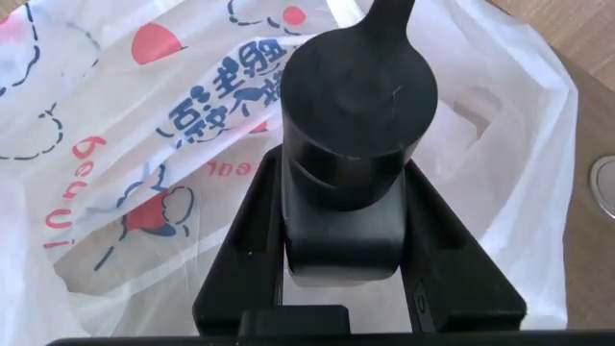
Query: Which one is less deep in the scene, point [93, 331] or point [547, 61]?
Result: Point [547, 61]
Query: Which one is less deep in the scene, point [563, 83] or point [74, 326]?
Result: Point [563, 83]
Query: Which one is less deep in the scene, point [54, 60] or point [277, 132]?
Result: Point [54, 60]
